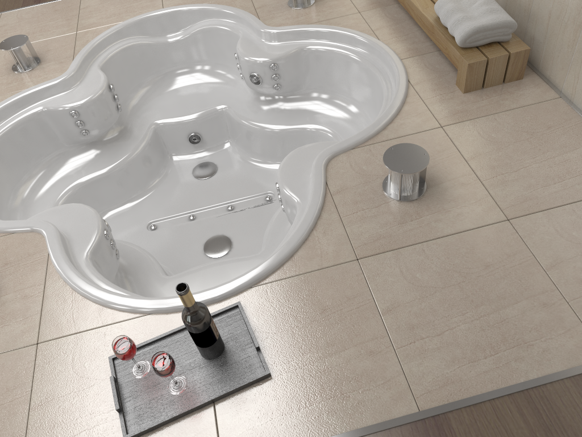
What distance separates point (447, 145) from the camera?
1.86 m

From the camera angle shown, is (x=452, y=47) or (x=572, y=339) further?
(x=452, y=47)

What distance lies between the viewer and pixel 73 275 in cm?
164

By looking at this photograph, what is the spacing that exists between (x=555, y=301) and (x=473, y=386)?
1.17 feet

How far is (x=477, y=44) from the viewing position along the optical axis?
1995 millimetres

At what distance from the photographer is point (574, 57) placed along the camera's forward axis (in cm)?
186

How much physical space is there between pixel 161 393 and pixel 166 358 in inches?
5.7

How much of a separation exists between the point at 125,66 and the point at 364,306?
212 cm

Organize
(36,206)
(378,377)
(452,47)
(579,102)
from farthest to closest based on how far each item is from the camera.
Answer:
(36,206) > (452,47) > (579,102) > (378,377)

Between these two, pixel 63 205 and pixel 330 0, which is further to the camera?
pixel 330 0

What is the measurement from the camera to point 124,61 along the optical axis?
9.28ft

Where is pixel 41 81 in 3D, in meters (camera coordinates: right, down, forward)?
(-1.25, -0.68, 2.52)

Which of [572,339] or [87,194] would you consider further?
[87,194]

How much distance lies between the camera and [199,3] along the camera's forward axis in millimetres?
2894

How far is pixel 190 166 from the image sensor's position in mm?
2941

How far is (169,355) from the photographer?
1251mm

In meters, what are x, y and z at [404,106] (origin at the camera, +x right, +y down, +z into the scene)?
(0.46, -0.46, 2.05)

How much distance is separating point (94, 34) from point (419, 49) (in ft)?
5.81

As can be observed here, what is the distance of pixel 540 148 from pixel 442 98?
0.45 meters

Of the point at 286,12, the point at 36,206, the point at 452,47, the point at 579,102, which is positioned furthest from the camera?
the point at 286,12

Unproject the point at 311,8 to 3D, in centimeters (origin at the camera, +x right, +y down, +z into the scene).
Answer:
(11, -112, 269)

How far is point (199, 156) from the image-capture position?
2983 millimetres

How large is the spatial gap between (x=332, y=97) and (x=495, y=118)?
3.23ft
